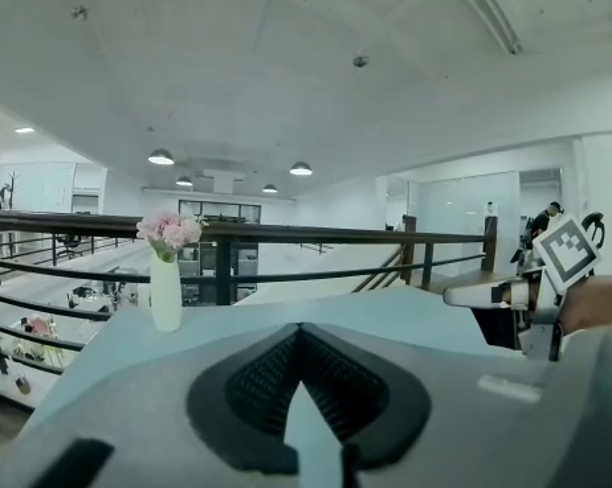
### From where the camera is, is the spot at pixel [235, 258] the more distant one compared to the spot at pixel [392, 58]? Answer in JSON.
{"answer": true}

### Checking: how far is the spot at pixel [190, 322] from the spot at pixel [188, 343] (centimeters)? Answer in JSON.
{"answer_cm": 10.8}

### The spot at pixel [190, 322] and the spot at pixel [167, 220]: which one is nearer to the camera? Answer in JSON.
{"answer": "spot at pixel [167, 220]"}

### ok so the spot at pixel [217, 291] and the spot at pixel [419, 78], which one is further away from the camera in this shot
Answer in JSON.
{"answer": "spot at pixel [419, 78]"}

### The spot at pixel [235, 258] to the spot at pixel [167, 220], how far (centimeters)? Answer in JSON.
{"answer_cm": 892.6}

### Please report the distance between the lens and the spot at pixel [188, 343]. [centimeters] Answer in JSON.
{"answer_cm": 40.9}

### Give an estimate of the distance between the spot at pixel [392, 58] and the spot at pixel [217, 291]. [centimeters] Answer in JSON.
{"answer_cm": 394.2}

